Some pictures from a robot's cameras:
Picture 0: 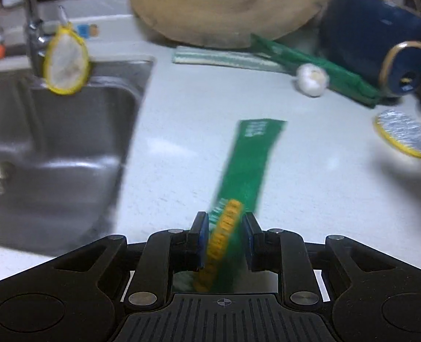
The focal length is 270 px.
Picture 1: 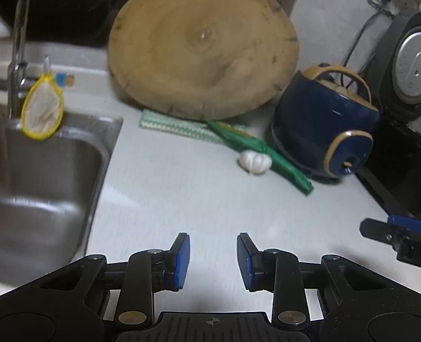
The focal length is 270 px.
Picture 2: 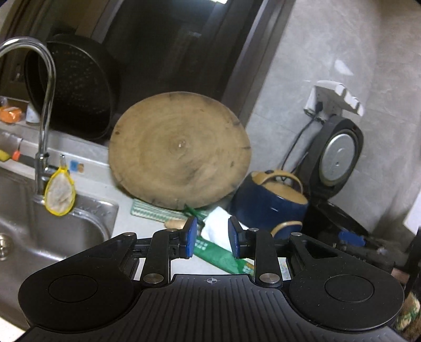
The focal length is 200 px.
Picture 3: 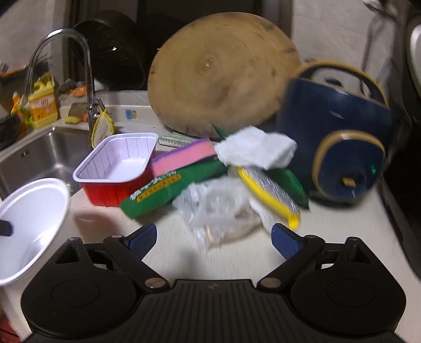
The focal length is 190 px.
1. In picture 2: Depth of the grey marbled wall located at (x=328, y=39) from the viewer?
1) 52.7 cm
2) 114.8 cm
1
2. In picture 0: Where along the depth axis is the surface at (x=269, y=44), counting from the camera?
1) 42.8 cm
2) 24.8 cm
1
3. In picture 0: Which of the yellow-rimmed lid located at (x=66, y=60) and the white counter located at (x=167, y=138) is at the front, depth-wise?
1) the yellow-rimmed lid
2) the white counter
2
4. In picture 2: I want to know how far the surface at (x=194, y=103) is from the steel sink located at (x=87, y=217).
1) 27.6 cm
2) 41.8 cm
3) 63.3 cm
2
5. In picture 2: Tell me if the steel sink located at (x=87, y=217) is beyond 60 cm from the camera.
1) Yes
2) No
2
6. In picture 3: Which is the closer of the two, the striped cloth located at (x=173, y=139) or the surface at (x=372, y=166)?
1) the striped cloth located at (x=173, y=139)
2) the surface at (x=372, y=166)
2
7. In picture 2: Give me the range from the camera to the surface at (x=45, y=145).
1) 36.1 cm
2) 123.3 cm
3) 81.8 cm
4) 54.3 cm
1
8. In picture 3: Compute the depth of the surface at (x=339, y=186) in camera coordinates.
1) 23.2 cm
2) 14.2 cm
1
